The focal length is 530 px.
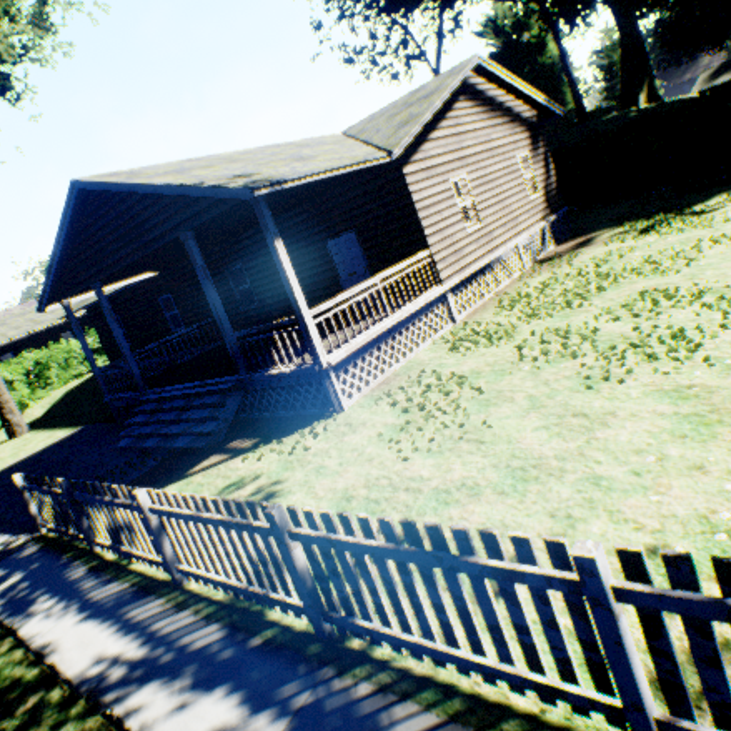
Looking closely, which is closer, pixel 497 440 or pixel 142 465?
pixel 497 440

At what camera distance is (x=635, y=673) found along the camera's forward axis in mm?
3041

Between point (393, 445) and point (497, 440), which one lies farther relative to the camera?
point (393, 445)

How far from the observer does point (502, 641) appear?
3634 mm

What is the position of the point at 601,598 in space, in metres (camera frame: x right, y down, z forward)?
(1.17, 1.16, 2.94)

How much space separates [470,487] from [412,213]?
28.7 feet

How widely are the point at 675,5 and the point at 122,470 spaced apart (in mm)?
76952

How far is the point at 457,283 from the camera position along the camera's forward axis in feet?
47.5

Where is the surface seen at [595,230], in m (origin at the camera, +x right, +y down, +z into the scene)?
(8.26, -5.02, 20.21)

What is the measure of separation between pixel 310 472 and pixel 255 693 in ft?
13.4

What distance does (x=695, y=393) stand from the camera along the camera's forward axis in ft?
22.2

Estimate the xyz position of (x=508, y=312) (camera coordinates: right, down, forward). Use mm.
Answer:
(3408, -1360, 13400)

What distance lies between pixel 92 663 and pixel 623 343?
8.44 m

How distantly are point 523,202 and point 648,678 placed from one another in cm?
1680

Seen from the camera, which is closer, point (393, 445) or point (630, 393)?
point (630, 393)

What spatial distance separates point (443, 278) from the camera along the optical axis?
13884mm

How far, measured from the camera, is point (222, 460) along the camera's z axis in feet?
33.8

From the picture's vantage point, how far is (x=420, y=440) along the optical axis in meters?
8.10

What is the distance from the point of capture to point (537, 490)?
595 cm

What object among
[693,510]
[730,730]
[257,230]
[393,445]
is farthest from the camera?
[257,230]

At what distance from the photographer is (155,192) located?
10.2 metres

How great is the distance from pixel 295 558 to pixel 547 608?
2.09 metres

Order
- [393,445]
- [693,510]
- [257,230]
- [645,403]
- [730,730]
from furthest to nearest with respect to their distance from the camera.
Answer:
[257,230] > [393,445] > [645,403] > [693,510] > [730,730]
